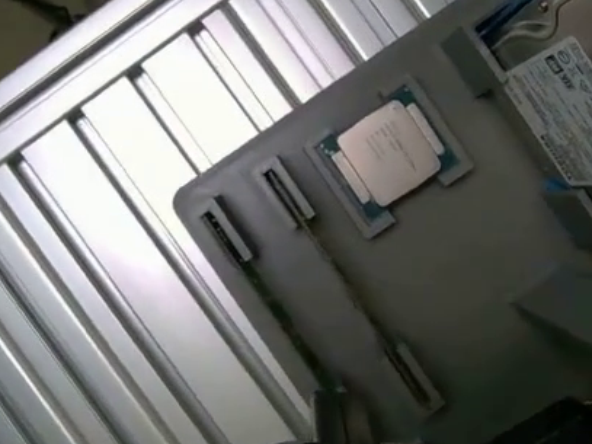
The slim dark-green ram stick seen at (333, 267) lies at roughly 29.3 cm from the camera.
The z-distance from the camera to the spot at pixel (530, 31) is 21.8 cm.
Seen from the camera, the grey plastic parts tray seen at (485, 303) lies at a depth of 29.7 cm.
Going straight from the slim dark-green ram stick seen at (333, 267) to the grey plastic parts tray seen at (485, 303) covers 8.1 cm.
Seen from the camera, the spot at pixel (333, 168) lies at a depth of 28.5 cm.
